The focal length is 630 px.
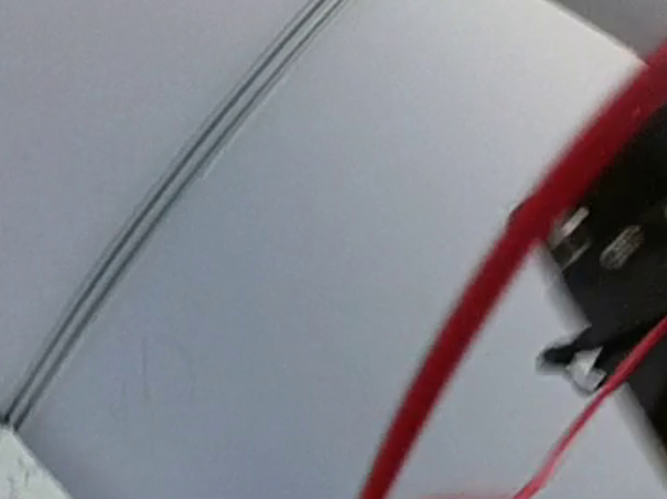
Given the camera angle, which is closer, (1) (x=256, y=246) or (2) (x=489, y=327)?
(2) (x=489, y=327)

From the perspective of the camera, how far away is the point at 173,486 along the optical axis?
76.5 centimetres

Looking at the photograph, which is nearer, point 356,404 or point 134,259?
point 356,404

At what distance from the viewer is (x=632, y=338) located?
0.14m

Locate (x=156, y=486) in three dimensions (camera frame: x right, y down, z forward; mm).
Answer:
(-235, 307, 770)

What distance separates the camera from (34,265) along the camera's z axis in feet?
2.39

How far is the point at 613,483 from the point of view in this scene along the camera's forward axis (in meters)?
0.65

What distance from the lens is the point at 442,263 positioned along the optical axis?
765 millimetres

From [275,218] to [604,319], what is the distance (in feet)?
2.29

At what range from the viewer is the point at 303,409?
2.478 feet

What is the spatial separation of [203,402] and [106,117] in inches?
14.73

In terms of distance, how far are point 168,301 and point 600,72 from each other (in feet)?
2.16

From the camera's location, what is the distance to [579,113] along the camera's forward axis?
0.78 m

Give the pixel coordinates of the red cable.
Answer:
(481, 289)

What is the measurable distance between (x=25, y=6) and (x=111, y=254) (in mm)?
406

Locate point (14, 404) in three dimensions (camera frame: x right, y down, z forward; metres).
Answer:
(-0.469, 0.214, 0.828)

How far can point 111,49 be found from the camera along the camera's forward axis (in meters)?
0.64

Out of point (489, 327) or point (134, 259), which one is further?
point (134, 259)
